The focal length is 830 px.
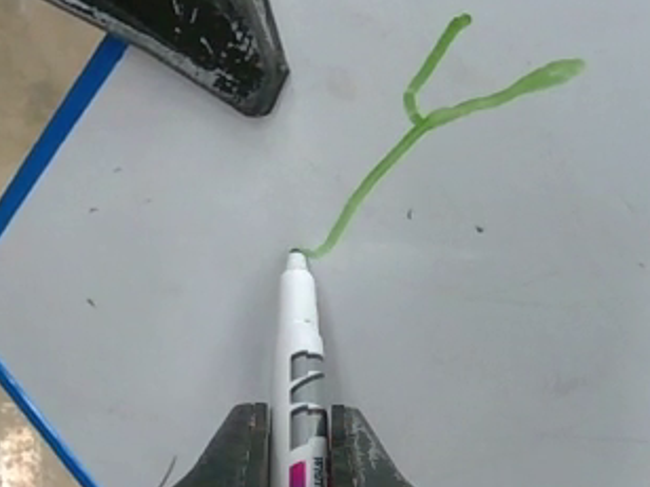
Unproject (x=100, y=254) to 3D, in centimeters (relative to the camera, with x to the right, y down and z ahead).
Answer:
(-5.8, 0.3, 21.3)

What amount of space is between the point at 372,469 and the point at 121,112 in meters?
0.121

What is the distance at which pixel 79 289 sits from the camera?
0.220 meters

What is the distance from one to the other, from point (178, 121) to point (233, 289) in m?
0.040

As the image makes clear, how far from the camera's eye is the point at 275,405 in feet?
0.447

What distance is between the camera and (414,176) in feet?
0.549

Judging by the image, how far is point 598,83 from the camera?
14.7 centimetres

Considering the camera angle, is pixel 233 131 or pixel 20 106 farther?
pixel 20 106

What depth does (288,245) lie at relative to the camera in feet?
0.604

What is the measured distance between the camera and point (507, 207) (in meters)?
0.160

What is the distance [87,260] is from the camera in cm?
21.6

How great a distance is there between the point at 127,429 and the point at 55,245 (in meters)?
0.053

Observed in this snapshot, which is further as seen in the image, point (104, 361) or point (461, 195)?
point (104, 361)

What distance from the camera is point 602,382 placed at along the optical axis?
15.8cm

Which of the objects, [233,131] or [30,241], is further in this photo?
[30,241]

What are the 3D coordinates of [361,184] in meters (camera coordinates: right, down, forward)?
(0.007, -0.012, 0.172)

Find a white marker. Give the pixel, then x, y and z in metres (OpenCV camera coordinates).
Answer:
(296,344), at (-0.005, 0.019, 0.150)

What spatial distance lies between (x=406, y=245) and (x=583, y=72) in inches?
1.87
